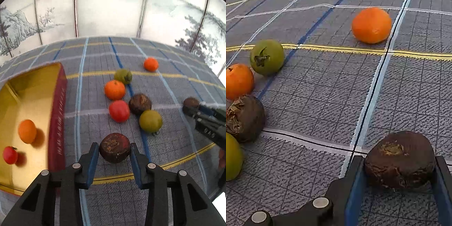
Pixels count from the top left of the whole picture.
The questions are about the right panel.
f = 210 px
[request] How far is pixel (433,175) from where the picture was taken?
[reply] The distance from the camera to pixel (433,175) comes out to 97 mm.
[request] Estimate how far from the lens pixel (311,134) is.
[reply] Measured from the camera, pixel (311,134) is 154 mm away.
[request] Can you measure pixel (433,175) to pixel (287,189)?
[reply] Straight-line distance, pixel (433,175) to pixel (287,189): 91 mm.
